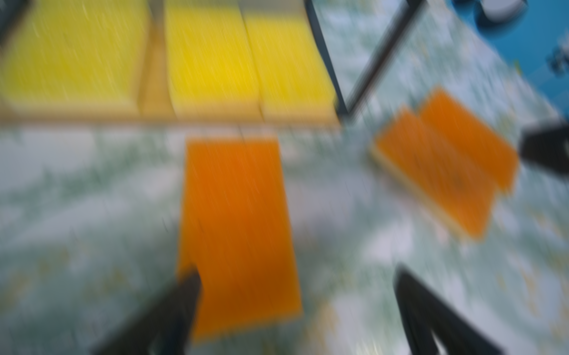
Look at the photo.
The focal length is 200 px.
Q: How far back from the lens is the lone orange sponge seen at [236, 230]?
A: 12.9 centimeters
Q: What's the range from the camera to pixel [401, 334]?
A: 14.0 centimeters
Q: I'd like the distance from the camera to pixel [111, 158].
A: 14.9 centimeters
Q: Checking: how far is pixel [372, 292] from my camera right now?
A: 14.8 centimeters
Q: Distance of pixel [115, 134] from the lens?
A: 15.7 centimeters
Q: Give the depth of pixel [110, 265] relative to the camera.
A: 12.2 centimeters
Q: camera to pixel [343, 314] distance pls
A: 13.8 centimeters
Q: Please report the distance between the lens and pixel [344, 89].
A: 23.8 centimeters
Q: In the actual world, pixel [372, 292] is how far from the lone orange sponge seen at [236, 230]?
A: 10.8 centimeters
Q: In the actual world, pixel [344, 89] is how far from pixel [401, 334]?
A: 21.8 centimeters
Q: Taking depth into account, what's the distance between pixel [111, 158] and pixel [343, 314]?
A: 19.9 centimeters
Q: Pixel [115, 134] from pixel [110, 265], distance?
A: 9.1 centimeters
